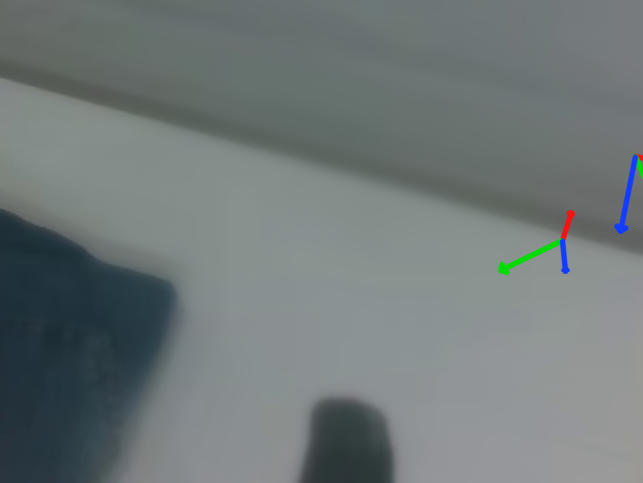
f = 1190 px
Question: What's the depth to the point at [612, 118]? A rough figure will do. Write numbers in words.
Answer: Seventy-three centimetres

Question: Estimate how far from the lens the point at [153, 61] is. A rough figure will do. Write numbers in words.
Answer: Eighty-three centimetres

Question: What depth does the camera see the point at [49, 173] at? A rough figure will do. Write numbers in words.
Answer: Seventy-six centimetres

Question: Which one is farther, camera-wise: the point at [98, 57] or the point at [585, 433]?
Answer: The point at [98, 57]

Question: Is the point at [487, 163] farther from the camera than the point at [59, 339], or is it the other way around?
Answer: The point at [487, 163]

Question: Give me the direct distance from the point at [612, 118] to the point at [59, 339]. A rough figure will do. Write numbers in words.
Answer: Thirty-five centimetres

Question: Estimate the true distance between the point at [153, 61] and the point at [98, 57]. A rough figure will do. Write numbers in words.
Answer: Four centimetres

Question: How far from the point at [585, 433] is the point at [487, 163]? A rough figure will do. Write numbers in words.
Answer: Twenty-one centimetres

